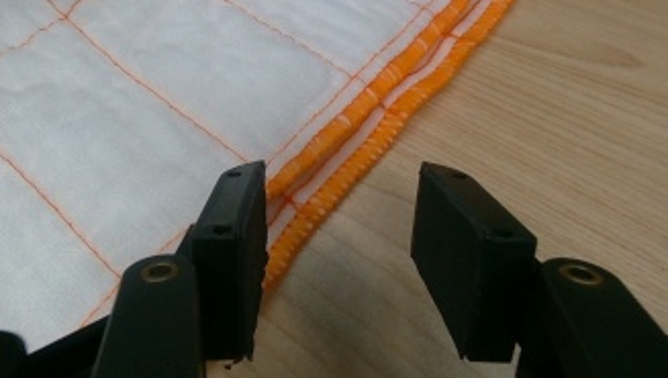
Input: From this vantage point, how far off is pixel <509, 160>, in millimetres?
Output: 144 mm
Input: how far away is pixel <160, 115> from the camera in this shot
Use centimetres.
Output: 14 cm
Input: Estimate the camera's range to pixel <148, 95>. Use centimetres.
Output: 14 cm
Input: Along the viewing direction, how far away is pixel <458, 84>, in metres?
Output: 0.16 m
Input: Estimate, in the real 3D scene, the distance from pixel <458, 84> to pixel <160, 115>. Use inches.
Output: 4 in
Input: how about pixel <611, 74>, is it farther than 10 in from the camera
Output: No
